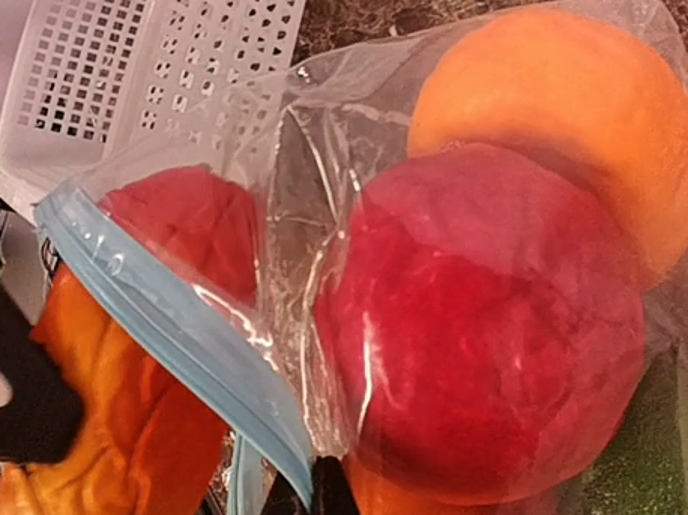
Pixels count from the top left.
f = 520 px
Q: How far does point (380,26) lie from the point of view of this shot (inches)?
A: 9.0
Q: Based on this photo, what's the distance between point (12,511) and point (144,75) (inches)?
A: 5.7
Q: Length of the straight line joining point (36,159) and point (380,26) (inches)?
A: 11.0
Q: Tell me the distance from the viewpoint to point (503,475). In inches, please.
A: 3.9
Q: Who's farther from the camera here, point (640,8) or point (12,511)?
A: point (640,8)
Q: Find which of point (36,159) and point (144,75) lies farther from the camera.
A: point (36,159)
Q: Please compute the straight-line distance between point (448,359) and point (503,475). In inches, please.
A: 1.2
